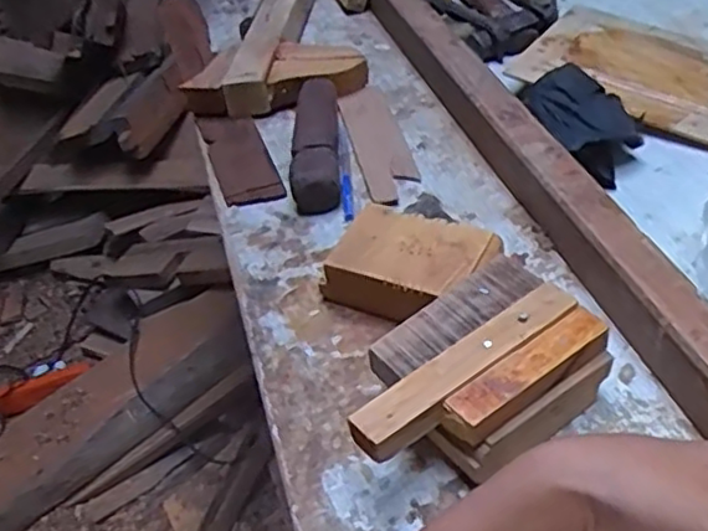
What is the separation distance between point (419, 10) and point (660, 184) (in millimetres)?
303

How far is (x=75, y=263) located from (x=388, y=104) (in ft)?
3.98

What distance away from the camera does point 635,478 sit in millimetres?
288

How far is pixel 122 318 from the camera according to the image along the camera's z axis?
1.54 meters

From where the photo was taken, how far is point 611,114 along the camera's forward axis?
23.82 inches

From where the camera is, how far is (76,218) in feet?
5.68

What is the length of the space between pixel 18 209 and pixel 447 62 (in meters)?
1.41

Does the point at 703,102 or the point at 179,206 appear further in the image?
the point at 179,206

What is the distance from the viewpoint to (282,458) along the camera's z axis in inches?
17.61

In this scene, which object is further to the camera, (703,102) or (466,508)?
(703,102)

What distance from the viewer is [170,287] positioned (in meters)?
1.42

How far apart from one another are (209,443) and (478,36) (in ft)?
3.02

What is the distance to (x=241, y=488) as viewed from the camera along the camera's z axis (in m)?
1.21

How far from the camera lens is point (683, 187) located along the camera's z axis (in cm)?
58.0

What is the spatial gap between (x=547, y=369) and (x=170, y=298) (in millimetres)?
1116

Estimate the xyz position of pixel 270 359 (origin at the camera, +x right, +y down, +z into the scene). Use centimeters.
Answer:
(-5.7, 6.4, 50.6)

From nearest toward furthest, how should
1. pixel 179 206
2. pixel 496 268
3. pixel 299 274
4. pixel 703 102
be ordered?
pixel 496 268, pixel 299 274, pixel 703 102, pixel 179 206

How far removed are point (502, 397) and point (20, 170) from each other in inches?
63.39

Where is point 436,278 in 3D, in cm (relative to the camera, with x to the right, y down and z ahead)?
(5.4, 0.9, 48.5)

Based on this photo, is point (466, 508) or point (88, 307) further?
point (88, 307)

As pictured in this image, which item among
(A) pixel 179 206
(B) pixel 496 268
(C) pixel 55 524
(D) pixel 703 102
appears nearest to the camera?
(B) pixel 496 268

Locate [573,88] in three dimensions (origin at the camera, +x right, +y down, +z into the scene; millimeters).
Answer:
(180, -145, 611)

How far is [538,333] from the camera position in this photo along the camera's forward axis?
1.370 feet
